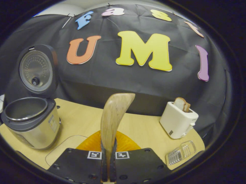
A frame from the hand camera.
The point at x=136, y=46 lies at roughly 473 millimetres from the camera.
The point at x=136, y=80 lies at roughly 513 millimetres from the camera.
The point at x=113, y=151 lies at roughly 72 millimetres from the camera.
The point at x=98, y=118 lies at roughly 443 millimetres from the camera.
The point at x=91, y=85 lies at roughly 580 millimetres from the camera.
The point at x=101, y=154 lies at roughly 59 millimetres from the camera.
